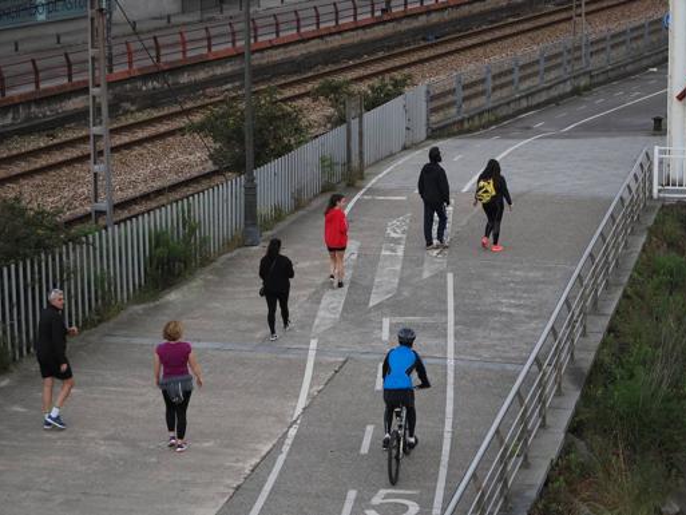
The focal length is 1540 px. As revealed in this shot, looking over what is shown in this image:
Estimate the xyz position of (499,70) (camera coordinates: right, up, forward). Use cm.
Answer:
(416, 498, 4095)

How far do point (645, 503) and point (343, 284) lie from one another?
313 inches

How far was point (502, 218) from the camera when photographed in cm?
2527

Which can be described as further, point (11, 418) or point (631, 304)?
point (631, 304)

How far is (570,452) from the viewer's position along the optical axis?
50.3ft

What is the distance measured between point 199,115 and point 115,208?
11.6m

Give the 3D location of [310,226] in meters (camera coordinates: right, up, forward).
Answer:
(-0.53, 0.51, 25.63)

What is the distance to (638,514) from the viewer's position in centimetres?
1424

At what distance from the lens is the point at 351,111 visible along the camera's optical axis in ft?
97.0

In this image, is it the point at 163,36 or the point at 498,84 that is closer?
the point at 498,84

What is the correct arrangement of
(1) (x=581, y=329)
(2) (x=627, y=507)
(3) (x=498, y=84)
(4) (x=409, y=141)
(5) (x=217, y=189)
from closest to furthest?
(2) (x=627, y=507) → (1) (x=581, y=329) → (5) (x=217, y=189) → (4) (x=409, y=141) → (3) (x=498, y=84)

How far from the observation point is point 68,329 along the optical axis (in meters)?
16.2

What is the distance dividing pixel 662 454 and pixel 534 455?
1838mm

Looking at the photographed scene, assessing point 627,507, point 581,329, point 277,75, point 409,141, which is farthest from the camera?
point 277,75

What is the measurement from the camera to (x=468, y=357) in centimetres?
1832

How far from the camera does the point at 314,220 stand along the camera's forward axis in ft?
85.7

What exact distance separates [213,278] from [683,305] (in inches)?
264

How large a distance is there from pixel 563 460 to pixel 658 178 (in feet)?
39.0

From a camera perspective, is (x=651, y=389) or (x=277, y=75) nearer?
(x=651, y=389)

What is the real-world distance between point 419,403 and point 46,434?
398cm

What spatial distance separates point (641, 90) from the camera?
154ft

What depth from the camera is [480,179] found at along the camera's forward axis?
912 inches

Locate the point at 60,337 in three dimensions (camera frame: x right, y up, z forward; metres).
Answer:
(-2.89, -0.82, 15.81)
